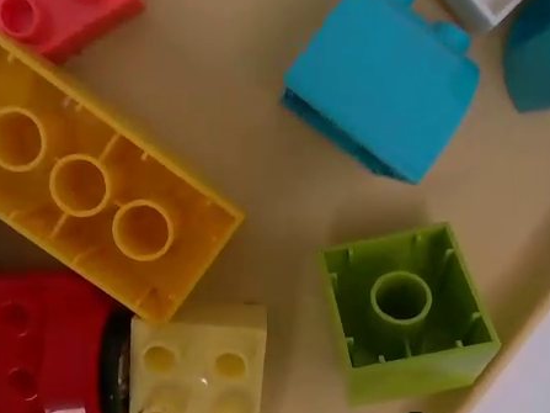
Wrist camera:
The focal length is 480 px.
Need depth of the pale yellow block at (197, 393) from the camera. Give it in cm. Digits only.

11.7

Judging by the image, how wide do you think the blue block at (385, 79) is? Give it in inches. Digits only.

1.3

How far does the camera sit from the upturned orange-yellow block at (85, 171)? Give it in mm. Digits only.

105

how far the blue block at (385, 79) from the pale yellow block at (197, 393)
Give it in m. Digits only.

0.082

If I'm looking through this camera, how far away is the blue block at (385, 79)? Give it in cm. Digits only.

9.3

